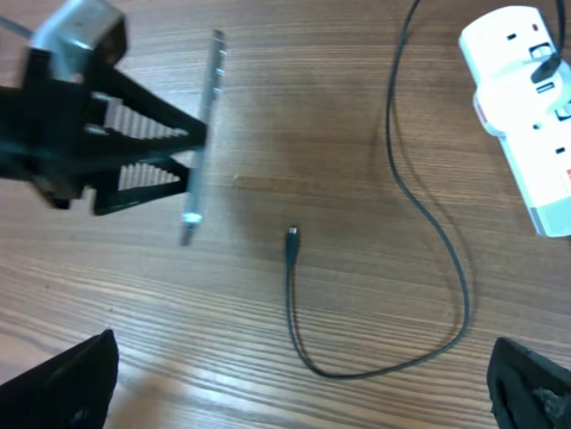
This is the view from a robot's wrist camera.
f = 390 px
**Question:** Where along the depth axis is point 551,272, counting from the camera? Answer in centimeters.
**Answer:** 34.6 cm, roughly.

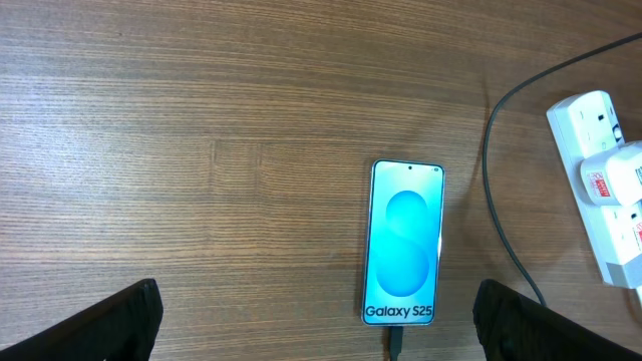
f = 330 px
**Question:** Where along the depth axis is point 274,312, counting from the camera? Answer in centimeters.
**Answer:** 27.3 cm, roughly.

